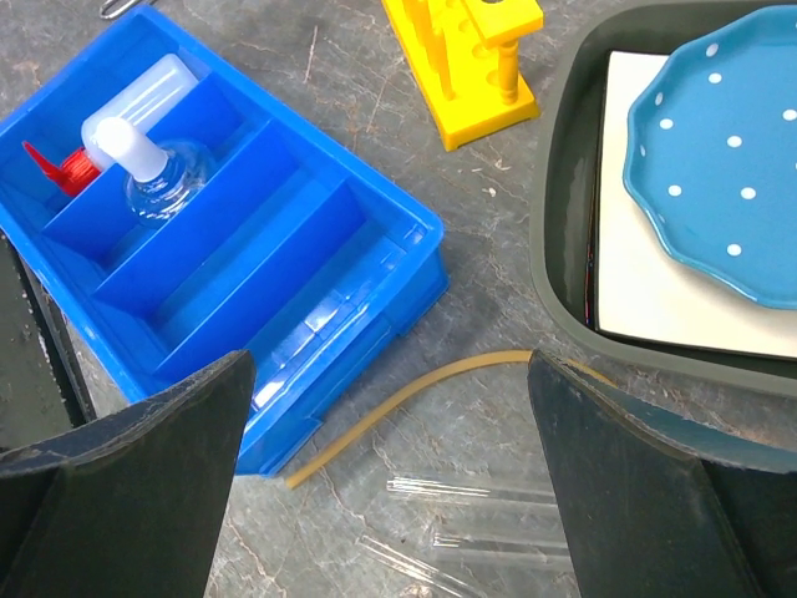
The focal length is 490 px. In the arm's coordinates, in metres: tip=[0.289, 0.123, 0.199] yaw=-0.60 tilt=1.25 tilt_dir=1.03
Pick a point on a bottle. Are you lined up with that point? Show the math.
Bottle: pixel (167, 173)
Spot straight below the gripper: (443, 435)
Offset right in the picture ≈ -0.185 m
Offset up in the picture ≈ 0.180 m
Picture right, in the arm's axes = (cos(yaw), sin(yaw)) = (cos(-0.60), sin(-0.60)) = (0.825, -0.565)
Picture up, in the arm's axes = (-sin(yaw), cos(yaw)) = (0.565, 0.825)
Move = offset right × picture right + offset up × picture up = -0.185 × (0.825, -0.565) + 0.180 × (0.565, 0.825) = (-0.051, 0.253) m
New position = tip + move = (0.289, 0.123) + (-0.051, 0.253) = (0.238, 0.376) m
Length of the move = √((-0.051)² + 0.253²) = 0.258 m
Lined up (within 0.02 m)? 0.258 ≥ 0.02, so no
